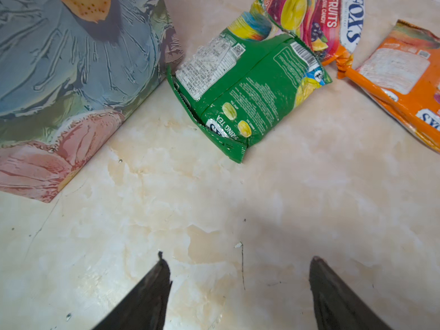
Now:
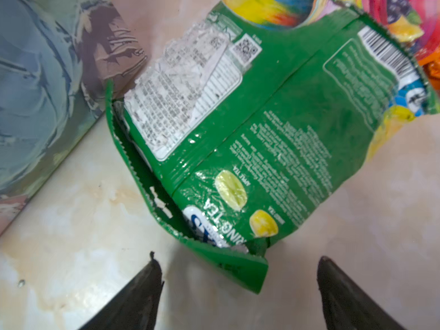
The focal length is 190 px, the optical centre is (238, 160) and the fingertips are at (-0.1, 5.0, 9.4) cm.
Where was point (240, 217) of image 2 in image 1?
[233, 123]
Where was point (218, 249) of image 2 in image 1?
[222, 137]
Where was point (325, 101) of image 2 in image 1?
[273, 73]
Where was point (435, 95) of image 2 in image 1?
[326, 73]
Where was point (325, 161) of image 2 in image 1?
[273, 100]
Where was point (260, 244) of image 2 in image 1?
[243, 140]
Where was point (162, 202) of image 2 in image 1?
[196, 120]
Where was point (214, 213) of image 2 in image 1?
[221, 121]
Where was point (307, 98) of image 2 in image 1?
[265, 71]
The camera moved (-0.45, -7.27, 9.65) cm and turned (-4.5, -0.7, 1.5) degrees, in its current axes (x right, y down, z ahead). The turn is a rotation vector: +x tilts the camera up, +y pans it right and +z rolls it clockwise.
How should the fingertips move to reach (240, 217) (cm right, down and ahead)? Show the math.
Same point in image 1: (233, 123)
Lens distortion: small, but non-square pixels can throw off triangulation
Estimated depth: about 8.7 cm
Right of the camera: about 0.1 cm
Down from the camera: about 2.4 cm
Offset = (right, down, depth) - fingertips = (0.1, 2.4, 8.7) - (-0.1, 5.0, 9.4) = (0.2, -2.6, -0.7) cm
Would closing now pinch that exact spot? no
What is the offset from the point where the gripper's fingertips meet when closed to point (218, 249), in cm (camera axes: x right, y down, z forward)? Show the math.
Same point in image 1: (222, 137)
Lens distortion: small, but non-square pixels can throw off triangulation
Estimated depth: about 8.5 cm
Right of the camera: about -0.9 cm
Down from the camera: about 3.7 cm
Offset = (right, down, depth) - fingertips = (-0.9, 3.7, 8.5) - (-0.1, 5.0, 9.4) = (-0.8, -1.3, -0.9) cm
Would closing now pinch that exact spot? maybe
